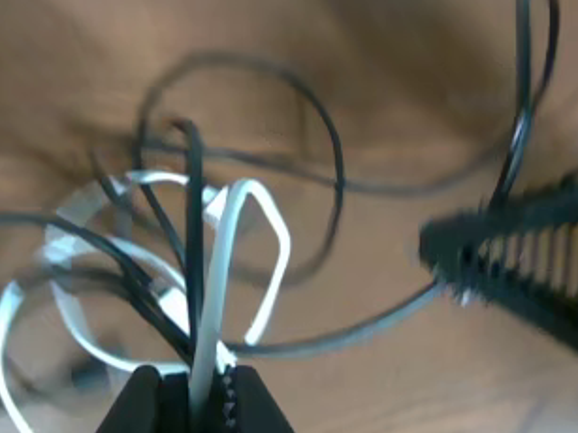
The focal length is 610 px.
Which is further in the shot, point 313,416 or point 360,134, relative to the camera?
point 360,134

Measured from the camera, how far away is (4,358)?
0.284m

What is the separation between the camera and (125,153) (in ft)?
1.094

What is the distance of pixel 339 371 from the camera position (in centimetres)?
38.5

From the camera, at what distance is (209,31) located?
376 millimetres

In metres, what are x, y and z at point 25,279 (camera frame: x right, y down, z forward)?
(-0.133, 0.032, 0.294)

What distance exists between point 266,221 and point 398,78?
0.159 metres

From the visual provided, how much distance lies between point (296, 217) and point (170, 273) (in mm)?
92

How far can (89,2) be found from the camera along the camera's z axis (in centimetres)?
33.6

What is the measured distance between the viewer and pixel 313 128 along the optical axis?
1.332ft

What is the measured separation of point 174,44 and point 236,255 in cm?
13.3

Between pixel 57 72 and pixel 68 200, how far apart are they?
0.072m

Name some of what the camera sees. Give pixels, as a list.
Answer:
- white cord [221,253]

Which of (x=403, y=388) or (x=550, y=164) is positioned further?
(x=550, y=164)

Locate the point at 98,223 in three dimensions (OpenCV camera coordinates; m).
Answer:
(-0.102, 0.004, 0.319)

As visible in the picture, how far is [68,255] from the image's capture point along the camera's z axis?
1.011 feet

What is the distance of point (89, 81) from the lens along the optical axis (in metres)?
0.329

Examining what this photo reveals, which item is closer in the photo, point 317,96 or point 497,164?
point 317,96
